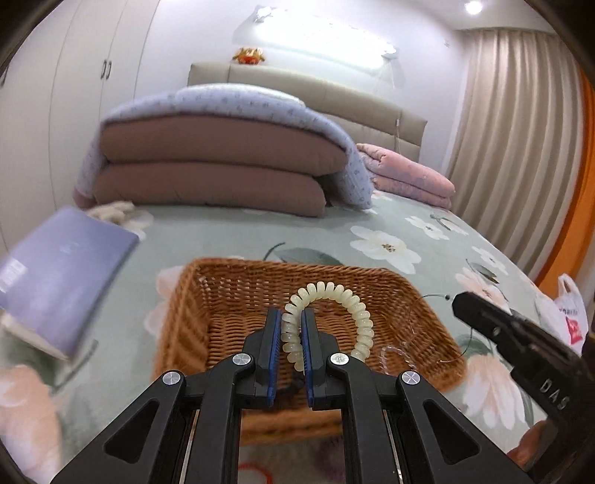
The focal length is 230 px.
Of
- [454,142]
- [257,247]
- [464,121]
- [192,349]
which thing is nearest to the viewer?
[192,349]

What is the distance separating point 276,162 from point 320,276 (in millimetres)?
347

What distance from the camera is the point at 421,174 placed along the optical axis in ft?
3.630

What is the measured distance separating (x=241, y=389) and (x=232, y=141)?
19.88 inches

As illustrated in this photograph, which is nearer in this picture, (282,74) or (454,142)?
(282,74)

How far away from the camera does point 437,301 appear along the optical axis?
1.228 ft

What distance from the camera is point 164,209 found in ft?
1.546

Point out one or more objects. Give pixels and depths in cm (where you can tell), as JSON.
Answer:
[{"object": "wicker basket", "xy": [186, 328], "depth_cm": 18.1}, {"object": "cream coil hair tie", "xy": [335, 313]}]

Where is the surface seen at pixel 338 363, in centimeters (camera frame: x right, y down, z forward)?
(1.7, 4.0, 7.6)

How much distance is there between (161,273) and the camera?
0.980 feet

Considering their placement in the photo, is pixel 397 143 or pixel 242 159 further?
pixel 397 143

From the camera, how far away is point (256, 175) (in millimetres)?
511

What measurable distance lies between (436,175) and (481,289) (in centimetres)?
97.1

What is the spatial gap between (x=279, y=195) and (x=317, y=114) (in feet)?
0.746

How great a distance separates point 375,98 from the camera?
1.366 metres

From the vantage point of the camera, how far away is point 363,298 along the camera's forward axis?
0.993 feet

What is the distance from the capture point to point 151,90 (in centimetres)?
118.0

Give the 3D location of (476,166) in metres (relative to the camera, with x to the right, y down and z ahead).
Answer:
(1.578, -0.761, 1.391)
